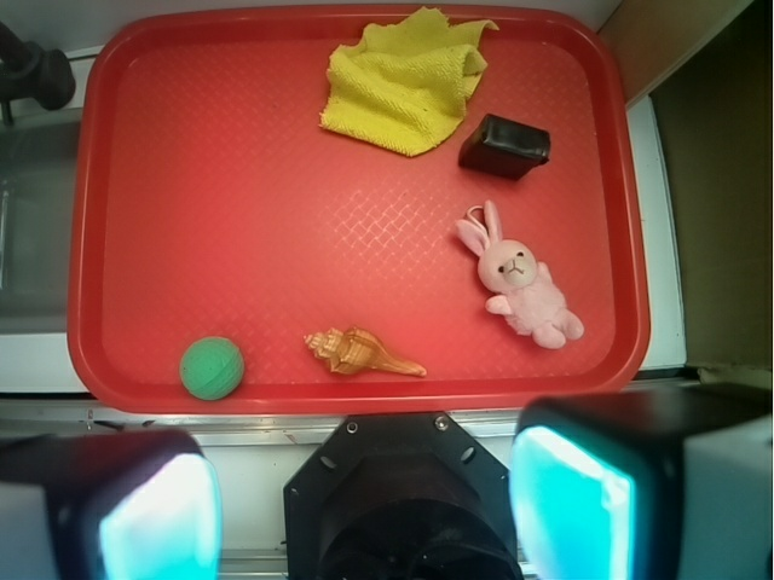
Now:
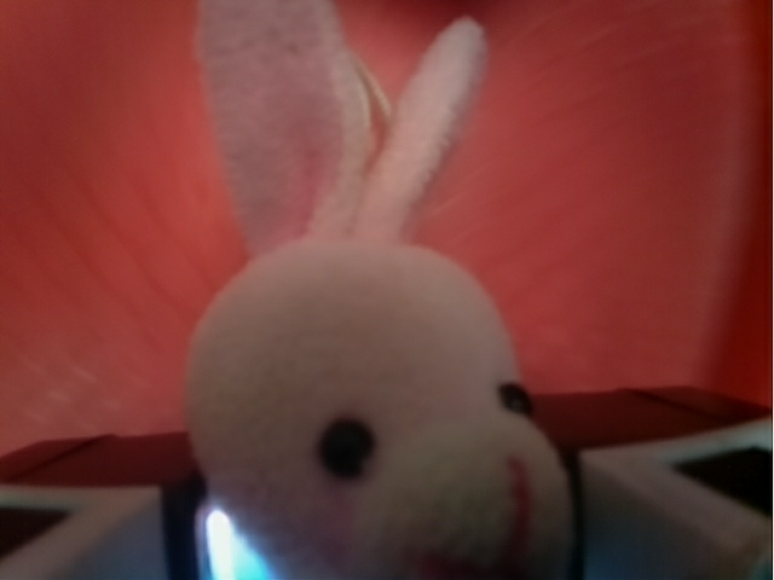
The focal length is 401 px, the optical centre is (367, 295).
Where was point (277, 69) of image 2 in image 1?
[487, 205]
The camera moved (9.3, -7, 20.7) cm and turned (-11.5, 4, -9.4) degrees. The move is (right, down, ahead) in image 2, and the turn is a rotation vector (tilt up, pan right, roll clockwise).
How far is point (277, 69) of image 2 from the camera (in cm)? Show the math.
Same point in image 1: (487, 205)
Lens distortion: small
Corrected for the turn = (487, 205) rotated by (11.5, -4, 9.4) degrees = (484, 139)
Shift in x = 484 - 277 = 207 px
Pixels from centre = 484 - 367 = 117 px
Depth = (focal length × move right - pixels from centre × move ahead) / shift = (401 × 9.3 - 117 × 20.7) / 207 = (3729.3 - 2421.9) / 207 = 1307.4 / 207 = 6.3 cm
